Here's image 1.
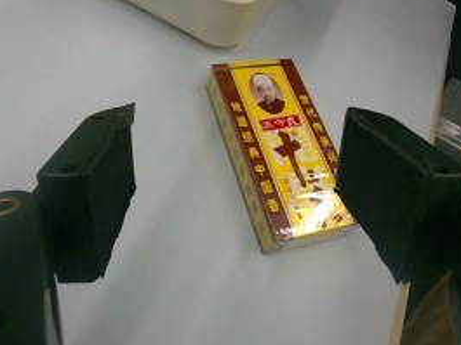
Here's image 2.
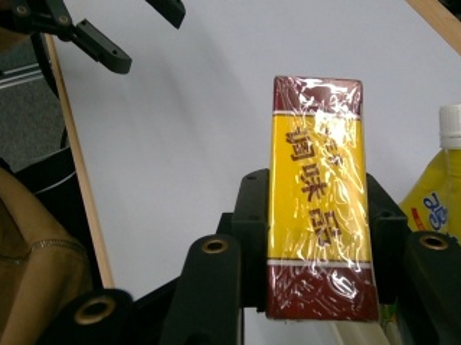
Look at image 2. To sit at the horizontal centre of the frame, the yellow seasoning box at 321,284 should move left.
